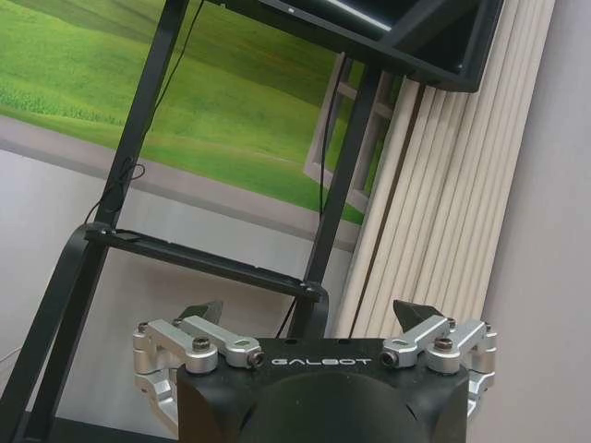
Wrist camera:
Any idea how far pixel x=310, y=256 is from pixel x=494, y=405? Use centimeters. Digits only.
58.1
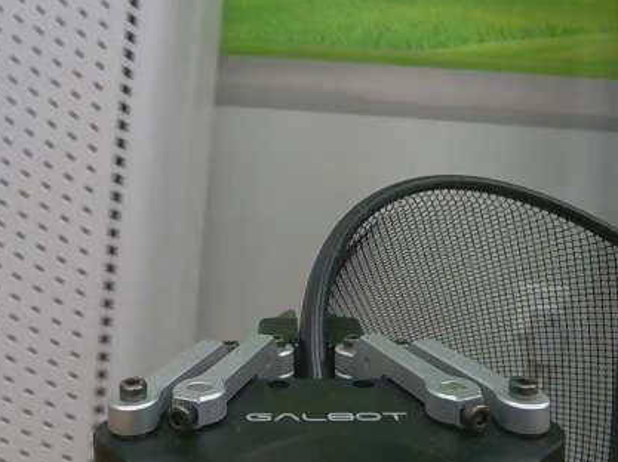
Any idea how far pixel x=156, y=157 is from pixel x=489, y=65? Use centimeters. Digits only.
69.0
